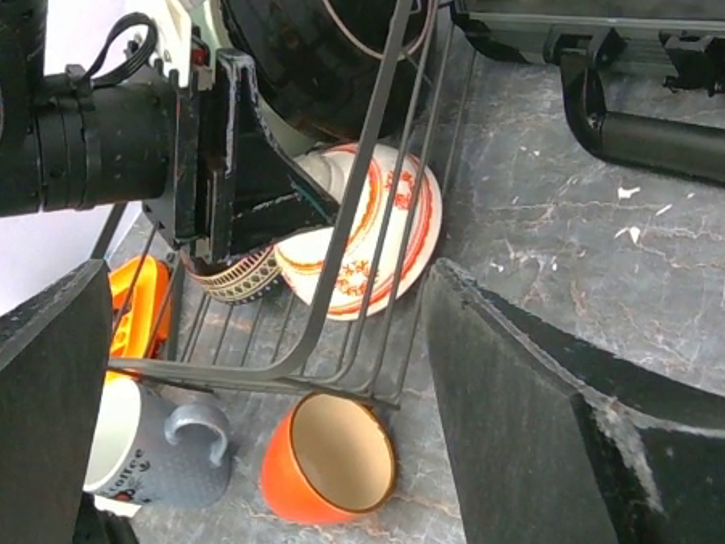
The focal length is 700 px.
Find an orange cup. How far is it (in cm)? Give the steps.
Pixel: (327, 477)
Edge pixels: (269, 447), (395, 479)
Span in the image = sqrt((395 - 269)**2 + (479 - 447)**2) = 130 px
Actual span ~ 6.8 cm
Depth = focal length * actual span / span in the image = 700 * 6.8 / 130 = 36.6 cm
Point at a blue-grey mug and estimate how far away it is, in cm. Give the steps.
Pixel: (161, 445)
Edge pixels: (152, 503), (172, 405)
Span in the image = sqrt((172 - 152)**2 + (503 - 405)**2) = 100 px
Actual span ~ 5.9 cm
Depth = focal length * actual span / span in the image = 700 * 5.9 / 100 = 41.3 cm
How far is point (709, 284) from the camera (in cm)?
30.1
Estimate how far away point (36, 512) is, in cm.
10.0
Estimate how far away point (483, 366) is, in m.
0.106
